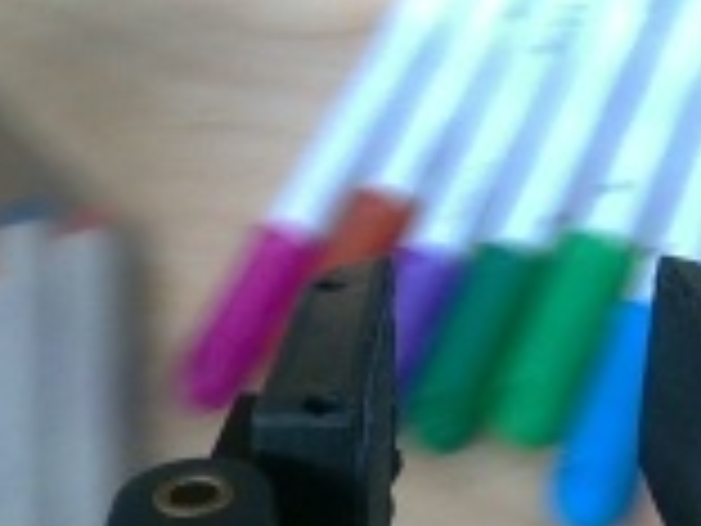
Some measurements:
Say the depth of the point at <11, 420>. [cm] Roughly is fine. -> 23 cm
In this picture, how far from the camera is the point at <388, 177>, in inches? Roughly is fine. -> 9 in
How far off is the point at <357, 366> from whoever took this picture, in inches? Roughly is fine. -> 3 in
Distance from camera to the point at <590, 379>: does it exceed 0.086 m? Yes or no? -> Yes
